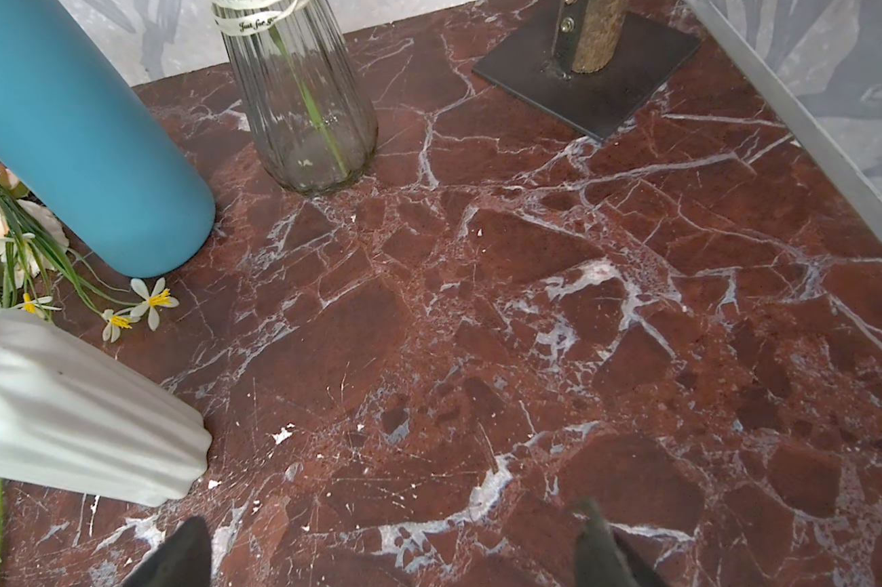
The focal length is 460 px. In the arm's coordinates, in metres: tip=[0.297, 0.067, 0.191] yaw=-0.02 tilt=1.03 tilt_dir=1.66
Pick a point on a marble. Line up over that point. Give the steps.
Marble: pixel (555, 319)
Spot straight below the gripper: (454, 567)
Error right in the image ≈ 0.078 m
Error up in the image ≈ 0.135 m
Image right, in the arm's axes = (cos(yaw), sin(yaw)) = (cos(-0.02), sin(-0.02)) = (1.000, -0.020)
Image up, in the arm's axes = (-sin(yaw), cos(yaw)) = (0.020, 1.000)
Move = error right × image right + error up × image up = 0.078 × (1.000, -0.020) + 0.135 × (0.020, 1.000) = (0.081, 0.133) m
Goal = tip + move = (0.297, 0.067) + (0.081, 0.133) = (0.378, 0.200) m
Distance to move = √(0.081² + 0.133²) = 0.156 m
Lined up before the move (within 0.02 m)? 0.156 ≥ 0.02, so no
